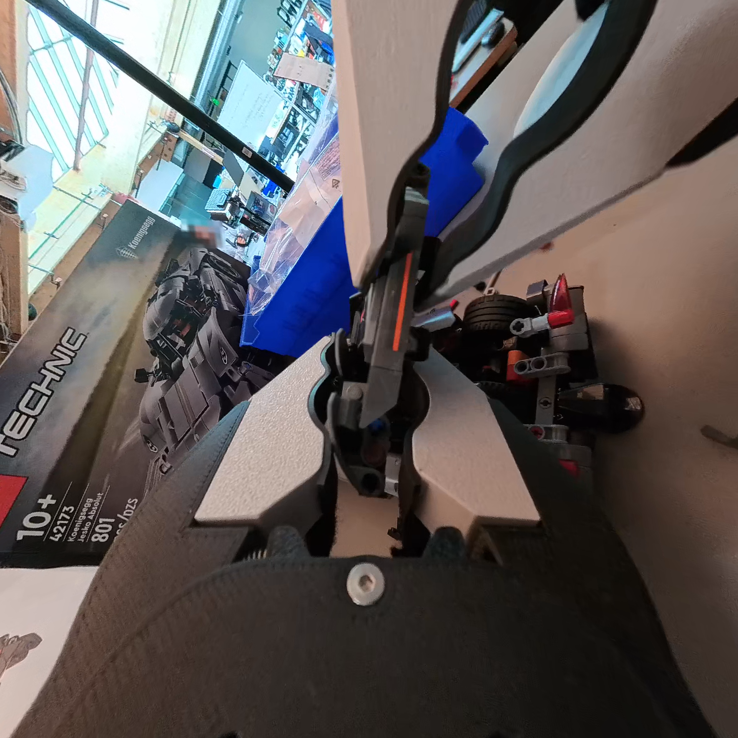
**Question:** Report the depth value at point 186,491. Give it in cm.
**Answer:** 6.7 cm

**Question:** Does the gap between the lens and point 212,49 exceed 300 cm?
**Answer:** Yes

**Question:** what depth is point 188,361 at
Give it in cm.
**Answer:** 34.0 cm

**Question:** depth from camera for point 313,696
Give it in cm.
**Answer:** 3.9 cm

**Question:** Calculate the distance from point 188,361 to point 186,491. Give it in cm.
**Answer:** 31.8 cm

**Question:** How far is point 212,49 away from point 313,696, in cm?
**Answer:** 671.2 cm

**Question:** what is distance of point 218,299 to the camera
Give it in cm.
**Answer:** 40.5 cm

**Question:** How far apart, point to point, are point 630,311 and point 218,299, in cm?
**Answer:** 41.7 cm

